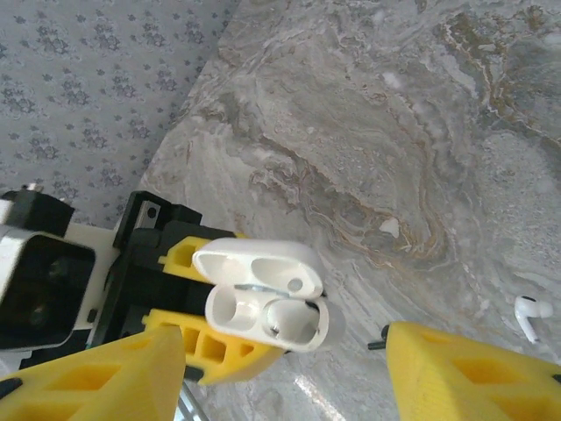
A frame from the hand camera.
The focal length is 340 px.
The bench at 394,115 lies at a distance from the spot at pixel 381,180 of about 7.8 cm.
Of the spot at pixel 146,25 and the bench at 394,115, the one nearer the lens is the bench at 394,115.
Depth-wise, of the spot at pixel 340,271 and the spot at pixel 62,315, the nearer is the spot at pixel 62,315.
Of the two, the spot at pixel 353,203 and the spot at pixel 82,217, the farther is the spot at pixel 82,217.
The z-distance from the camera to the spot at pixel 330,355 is 33.1 cm.
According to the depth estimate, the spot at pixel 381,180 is 36.2 cm from the camera.
